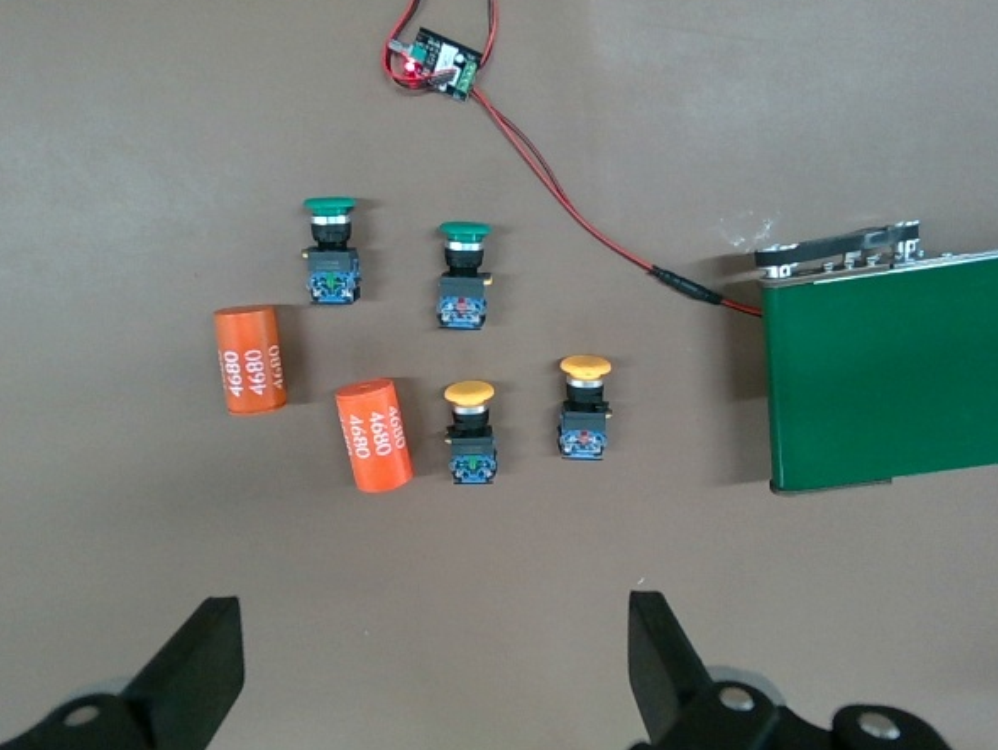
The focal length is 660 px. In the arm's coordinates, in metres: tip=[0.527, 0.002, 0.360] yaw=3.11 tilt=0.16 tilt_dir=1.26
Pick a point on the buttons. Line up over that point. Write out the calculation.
Buttons: pixel (471, 397)
Where the gripper would land: (487, 328)
Error right in the image ~ -0.013 m
Error up in the image ~ -0.047 m
Image right, in the arm's axes = (cos(yaw), sin(yaw)) = (cos(3.11), sin(3.11)) = (-1.000, 0.032)
Image up, in the arm's axes = (-sin(yaw), cos(yaw)) = (-0.032, -1.000)
Move = error right * image right + error up * image up = -0.013 * (-1.000, 0.032) + (-0.047) * (-0.032, -1.000) = (0.015, 0.047) m
Target = tip + move = (0.527, 0.002) + (0.015, 0.047) = (0.542, 0.049) m
Distance to move = sqrt(0.015**2 + 0.047**2) = 0.049 m
Lined up before moving (within 0.02 m)? 0.049 >= 0.02, so no
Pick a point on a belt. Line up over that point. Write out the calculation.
Belt: pixel (888, 371)
Where the gripper would land: (487, 328)
Error right in the image ~ 0.278 m
Error up in the image ~ -0.020 m
Image right, in the arm's axes = (cos(yaw), sin(yaw)) = (cos(3.11), sin(3.11)) = (-1.000, 0.032)
Image up, in the arm's axes = (-sin(yaw), cos(yaw)) = (-0.032, -1.000)
Move = error right * image right + error up * image up = 0.278 * (-1.000, 0.032) + (-0.020) * (-0.032, -1.000) = (-0.277, 0.029) m
Target = tip + move = (0.527, 0.002) + (-0.277, 0.029) = (0.250, 0.031) m
Distance to move = sqrt((-0.277)**2 + 0.029**2) = 0.279 m
Lined up before moving (within 0.02 m)? 0.279 >= 0.02, so no
